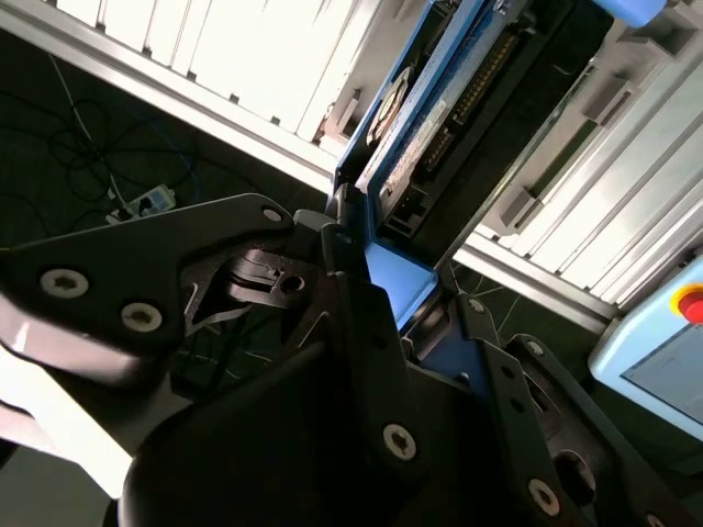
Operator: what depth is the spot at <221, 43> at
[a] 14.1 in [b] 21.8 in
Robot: a
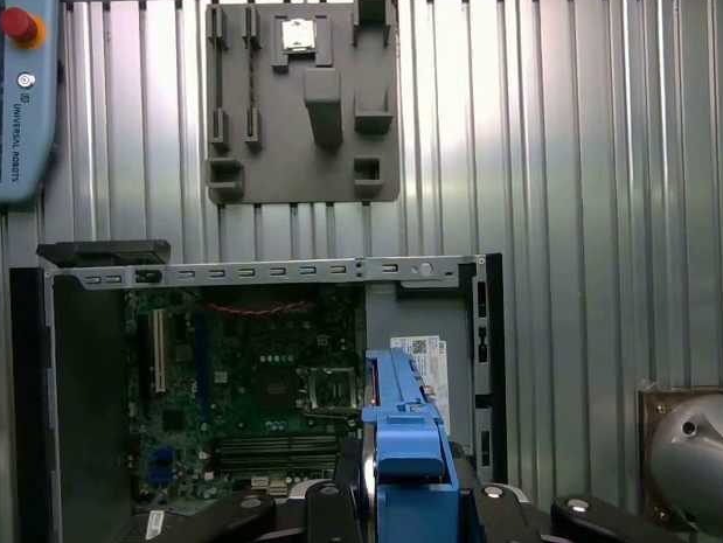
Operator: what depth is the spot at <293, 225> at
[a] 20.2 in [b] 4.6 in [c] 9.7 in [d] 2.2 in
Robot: a
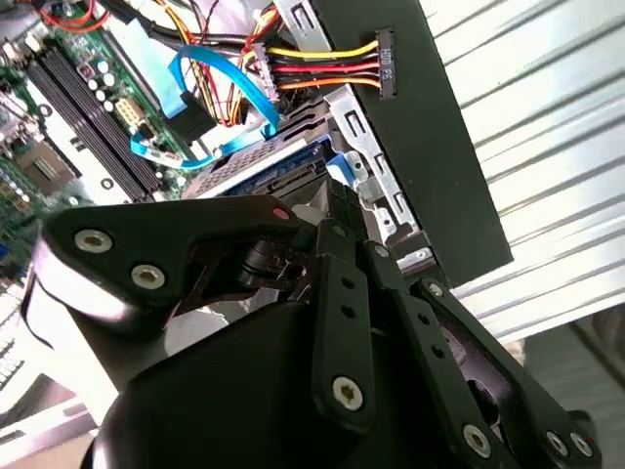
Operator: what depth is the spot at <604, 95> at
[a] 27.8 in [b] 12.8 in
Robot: b
